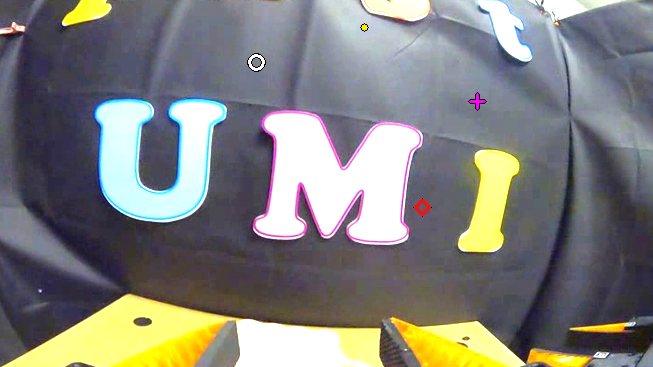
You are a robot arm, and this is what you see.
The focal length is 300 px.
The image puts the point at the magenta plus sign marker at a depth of 67.5 cm.
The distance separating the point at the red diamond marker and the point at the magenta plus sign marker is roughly 34.9 cm.
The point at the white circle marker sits 62.2 cm from the camera.
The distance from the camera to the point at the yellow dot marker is 65.3 cm.
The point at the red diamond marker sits 67.7 cm from the camera.
